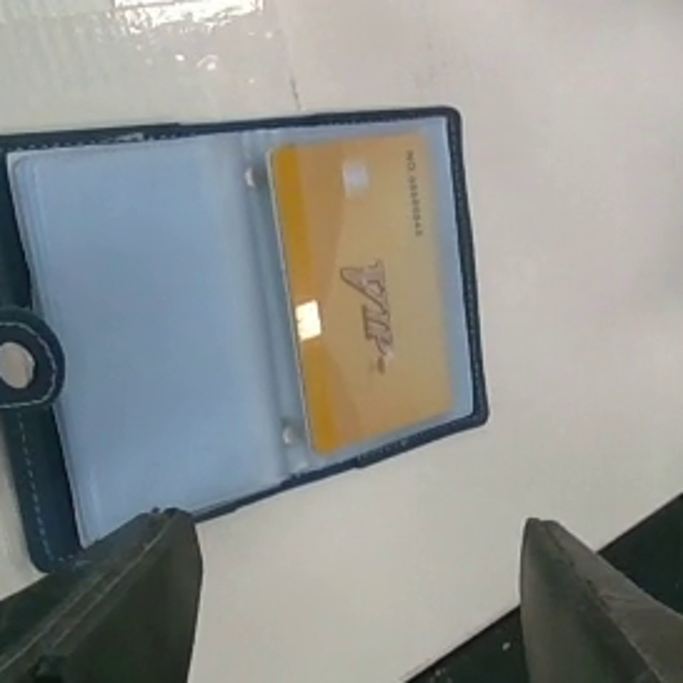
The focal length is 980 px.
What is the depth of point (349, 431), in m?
0.289
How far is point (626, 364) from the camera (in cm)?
38.5
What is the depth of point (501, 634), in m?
0.356
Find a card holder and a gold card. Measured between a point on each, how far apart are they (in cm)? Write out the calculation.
Card holder: at (228, 311), depth ~ 25.9 cm
Gold card: at (356, 201), depth ~ 28.0 cm
Difference across the image ~ 4.7 cm
Depth difference = 28.0 - 25.9 = 2.1 cm
Distance = sqrt(difference across the image**2 + depth difference**2) = sqrt(4.7**2 + 2.1**2) = 5.1 cm
